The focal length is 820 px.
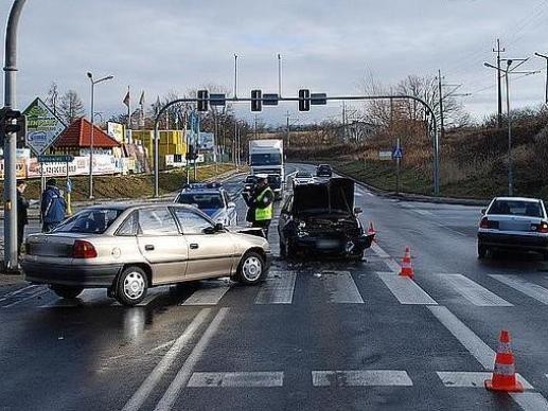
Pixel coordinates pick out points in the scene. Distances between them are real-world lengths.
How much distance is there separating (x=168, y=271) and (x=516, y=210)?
10.7 metres

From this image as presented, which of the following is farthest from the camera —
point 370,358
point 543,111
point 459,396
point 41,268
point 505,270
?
point 543,111

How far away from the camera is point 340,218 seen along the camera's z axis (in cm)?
1837

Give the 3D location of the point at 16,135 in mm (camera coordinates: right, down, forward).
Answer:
(-5037, -1378, 16102)

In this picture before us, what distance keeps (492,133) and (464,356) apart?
216 ft

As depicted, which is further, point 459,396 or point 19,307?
point 19,307

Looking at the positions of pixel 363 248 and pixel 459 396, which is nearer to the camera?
pixel 459 396

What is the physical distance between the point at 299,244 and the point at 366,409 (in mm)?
11609

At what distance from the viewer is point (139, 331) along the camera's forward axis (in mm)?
10235

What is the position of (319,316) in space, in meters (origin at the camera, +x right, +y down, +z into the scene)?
(0.61, 1.49, 11.08)

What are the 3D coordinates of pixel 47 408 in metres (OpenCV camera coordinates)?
(-1.85, 1.66, 6.73)

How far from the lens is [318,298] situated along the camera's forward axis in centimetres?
1279

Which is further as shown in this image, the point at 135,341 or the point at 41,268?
the point at 41,268

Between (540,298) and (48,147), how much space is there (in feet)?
32.9

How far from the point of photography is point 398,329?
10155 millimetres

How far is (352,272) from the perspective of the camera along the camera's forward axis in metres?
16.4

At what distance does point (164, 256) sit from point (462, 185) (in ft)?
149

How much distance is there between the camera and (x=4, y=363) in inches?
334

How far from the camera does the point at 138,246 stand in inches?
480

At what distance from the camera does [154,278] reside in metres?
12.4

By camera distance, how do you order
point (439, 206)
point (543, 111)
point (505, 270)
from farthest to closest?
point (543, 111)
point (439, 206)
point (505, 270)

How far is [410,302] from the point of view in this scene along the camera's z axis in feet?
40.8

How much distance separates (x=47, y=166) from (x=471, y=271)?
40.0 meters
